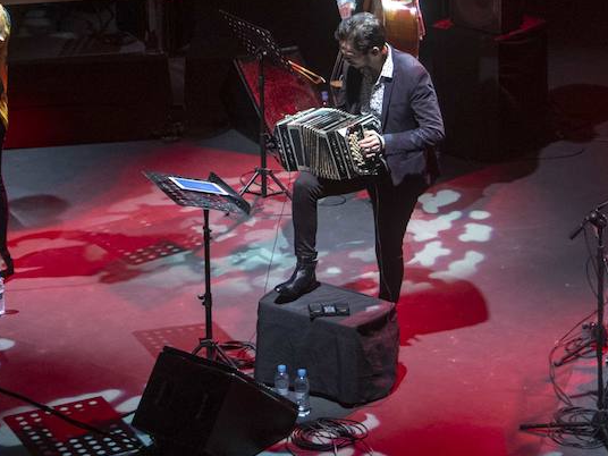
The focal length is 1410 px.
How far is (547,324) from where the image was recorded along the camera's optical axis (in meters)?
6.93

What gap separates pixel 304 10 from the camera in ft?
40.8

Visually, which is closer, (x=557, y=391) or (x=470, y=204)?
(x=557, y=391)

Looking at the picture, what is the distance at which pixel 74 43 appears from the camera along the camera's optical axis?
29.0 feet

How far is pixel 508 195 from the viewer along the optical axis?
857cm

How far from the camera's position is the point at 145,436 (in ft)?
19.4

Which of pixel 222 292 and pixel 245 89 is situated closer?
pixel 222 292

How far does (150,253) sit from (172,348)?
198 cm

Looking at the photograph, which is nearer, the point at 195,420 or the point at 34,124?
the point at 195,420

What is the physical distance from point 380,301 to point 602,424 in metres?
1.08

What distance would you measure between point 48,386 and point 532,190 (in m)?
3.55

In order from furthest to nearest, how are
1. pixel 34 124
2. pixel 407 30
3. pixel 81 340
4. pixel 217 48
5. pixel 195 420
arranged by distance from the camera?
pixel 217 48 > pixel 34 124 > pixel 407 30 > pixel 81 340 > pixel 195 420

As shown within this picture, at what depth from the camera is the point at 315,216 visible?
6613 mm

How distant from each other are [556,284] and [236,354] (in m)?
1.83

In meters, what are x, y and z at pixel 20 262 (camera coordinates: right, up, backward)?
(-1.54, -0.19, -7.63)

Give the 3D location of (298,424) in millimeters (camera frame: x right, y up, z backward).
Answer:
(-23, -822, -5978)

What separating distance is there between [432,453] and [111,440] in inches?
52.0

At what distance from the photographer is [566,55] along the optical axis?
11.3 m

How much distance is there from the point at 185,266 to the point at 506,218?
1934mm

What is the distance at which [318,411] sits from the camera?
6.11 m

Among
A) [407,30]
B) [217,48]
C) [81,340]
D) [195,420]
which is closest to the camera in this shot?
[195,420]

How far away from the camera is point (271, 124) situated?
9.31 m

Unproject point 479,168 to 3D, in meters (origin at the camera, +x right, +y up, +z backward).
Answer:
(1.11, 0.38, -9.03)
